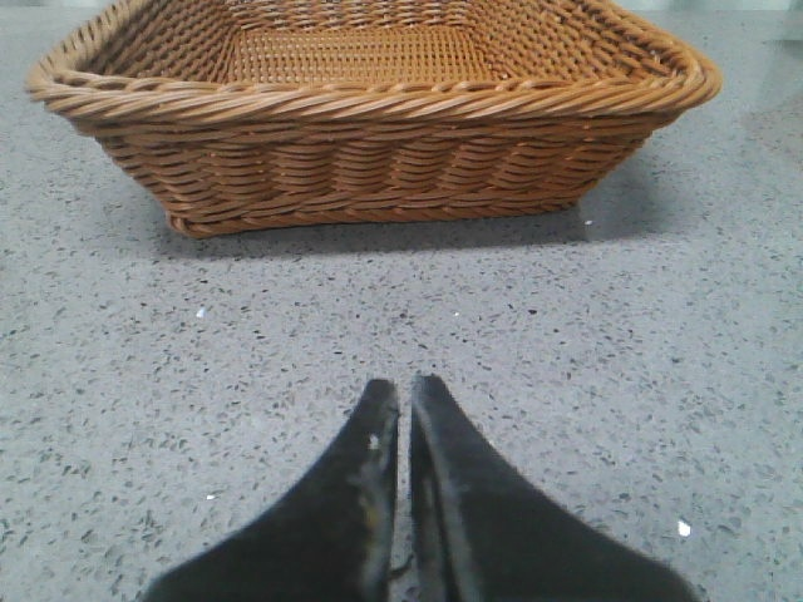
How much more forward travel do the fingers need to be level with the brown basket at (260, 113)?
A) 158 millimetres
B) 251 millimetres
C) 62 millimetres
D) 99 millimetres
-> D
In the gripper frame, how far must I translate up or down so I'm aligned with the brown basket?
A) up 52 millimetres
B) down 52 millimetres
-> A
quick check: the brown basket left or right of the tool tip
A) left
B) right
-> A
